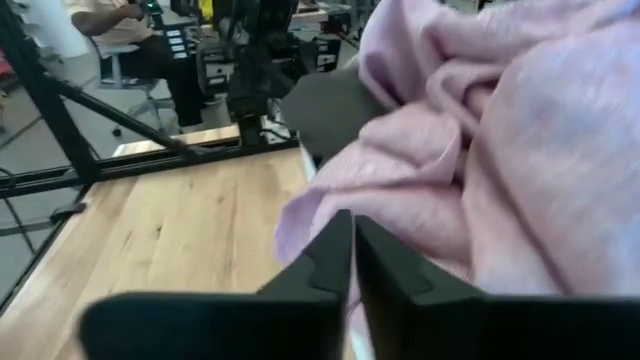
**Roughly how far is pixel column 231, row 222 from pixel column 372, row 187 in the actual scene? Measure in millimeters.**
approx. 438 millimeters

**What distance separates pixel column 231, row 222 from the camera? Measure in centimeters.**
approx. 56.8 centimeters

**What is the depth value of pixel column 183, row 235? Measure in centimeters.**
approx. 54.9 centimeters

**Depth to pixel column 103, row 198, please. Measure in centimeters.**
approx. 66.4 centimeters

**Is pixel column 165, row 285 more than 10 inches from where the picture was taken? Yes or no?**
yes

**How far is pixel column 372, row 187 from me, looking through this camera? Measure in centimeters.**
approx. 17.6 centimeters

